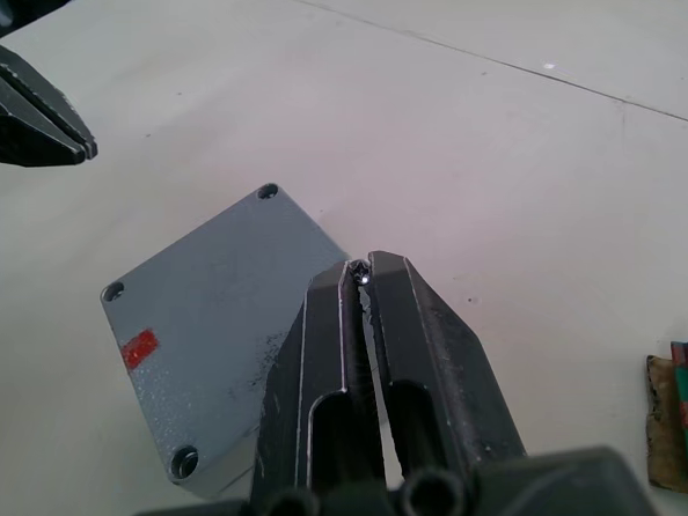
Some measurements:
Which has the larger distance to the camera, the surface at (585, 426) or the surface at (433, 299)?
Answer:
the surface at (585, 426)
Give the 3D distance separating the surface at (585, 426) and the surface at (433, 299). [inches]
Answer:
3.7 inches
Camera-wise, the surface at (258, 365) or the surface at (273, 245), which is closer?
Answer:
the surface at (258, 365)
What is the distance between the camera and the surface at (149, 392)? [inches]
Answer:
4.6 inches
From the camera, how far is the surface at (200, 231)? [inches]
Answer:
5.7 inches
